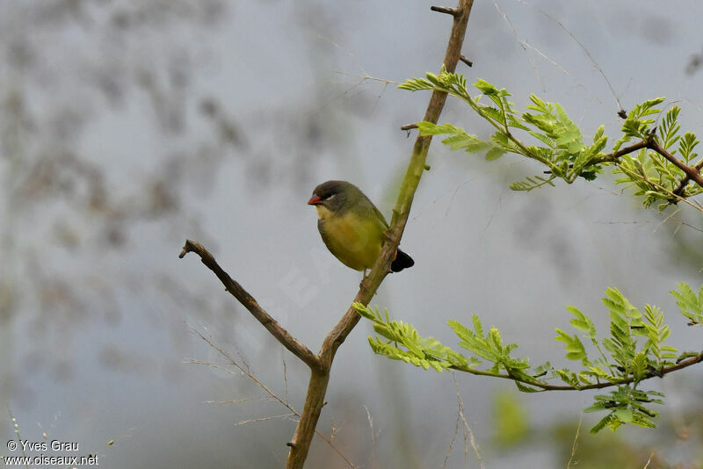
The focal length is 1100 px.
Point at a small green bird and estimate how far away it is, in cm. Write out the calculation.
Position in the image: (352, 226)
Endpoints: (318, 185), (393, 271)
Size in the image = √((393 − 318)² + (271 − 185)²) = 114 px
Actual size ≈ 6.5 cm
Distance = focal length × actual size ÷ size in the image = 1100 × 6.5 ÷ 114 = 62.7 cm
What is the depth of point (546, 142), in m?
0.43
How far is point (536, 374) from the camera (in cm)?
42.3
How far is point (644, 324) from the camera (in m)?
0.42
